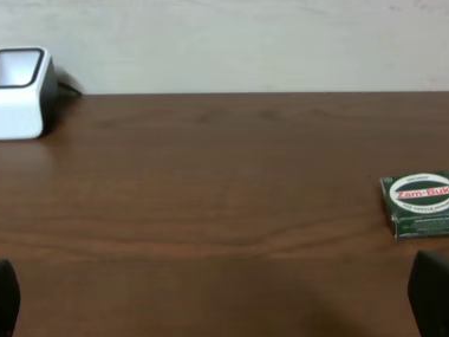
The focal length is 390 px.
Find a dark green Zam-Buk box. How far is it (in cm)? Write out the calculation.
Location: (429, 207)
Edge pixels: (425, 172), (430, 236)
Size in the image = √((430 - 425)² + (236 - 172)²) = 64 px
True size ≈ 6.0 cm
Distance = focal length · true size / size in the image = 390 · 6.0 / 64 = 36.6 cm
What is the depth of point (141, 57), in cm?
59.5
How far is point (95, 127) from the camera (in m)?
0.529
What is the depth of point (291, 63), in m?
0.601
